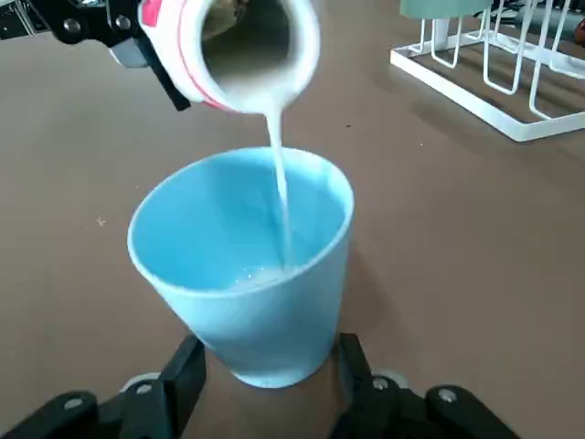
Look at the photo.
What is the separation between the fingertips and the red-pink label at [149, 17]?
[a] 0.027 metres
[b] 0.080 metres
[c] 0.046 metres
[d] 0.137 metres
d
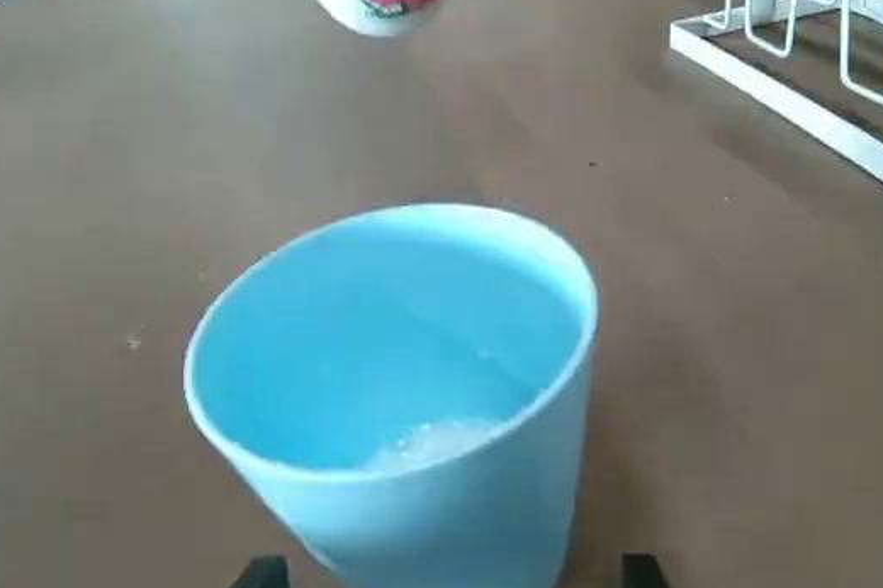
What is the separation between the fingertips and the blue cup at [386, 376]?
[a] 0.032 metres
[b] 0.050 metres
b
